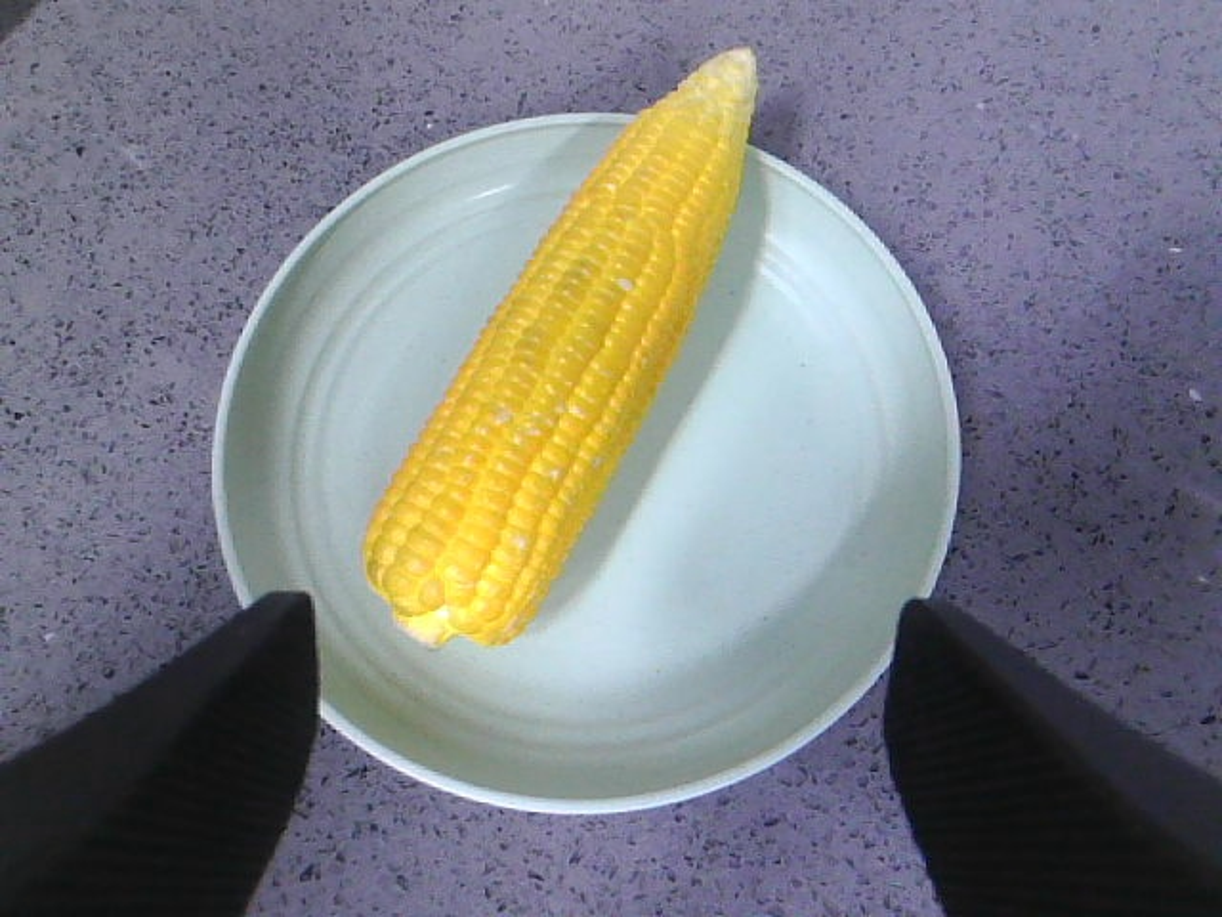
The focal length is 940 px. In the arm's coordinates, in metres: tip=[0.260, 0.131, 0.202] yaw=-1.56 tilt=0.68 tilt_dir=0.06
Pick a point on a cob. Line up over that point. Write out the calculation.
Cob: pixel (485, 507)
Where the gripper would land: (617, 693)
Gap right in the picture: about -0.031 m
Gap up in the picture: about 0.039 m
Picture right, in the arm's axes = (cos(yaw), sin(yaw)) = (cos(-1.56), sin(-1.56)) = (0.011, -1.000)
Picture up, in the arm's axes = (-sin(yaw), cos(yaw)) = (1.000, 0.011)
Move = gap right * picture right + gap up * picture up = -0.031 * (0.011, -1.000) + 0.039 * (1.000, 0.011) = (0.039, 0.031) m
Target = tip + move = (0.260, 0.131) + (0.039, 0.031) = (0.299, 0.162) m
Length of the move = sqrt(0.039^2 + 0.031^2) = 0.050 m
Lined up before moving (within 0.02 m)? 0.050 >= 0.02, so no
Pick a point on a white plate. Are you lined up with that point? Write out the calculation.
White plate: pixel (715, 621)
Where the gripper would land: (617, 693)
Gap right in the picture: about 0.026 m
Gap up in the picture: about 0.019 m
Picture right, in the arm's axes = (cos(yaw), sin(yaw)) = (cos(-1.56), sin(-1.56)) = (0.011, -1.000)
Picture up, in the arm's axes = (-sin(yaw), cos(yaw)) = (1.000, 0.011)
Move = gap right * picture right + gap up * picture up = 0.026 * (0.011, -1.000) + 0.019 * (1.000, 0.011) = (0.019, -0.026) m
Target = tip + move = (0.260, 0.131) + (0.019, -0.026) = (0.279, 0.105) m
Length of the move = sqrt(0.019^2 + (-0.026)^2) = 0.032 m
Lined up (within 0.02 m)? 0.032 >= 0.02, so no
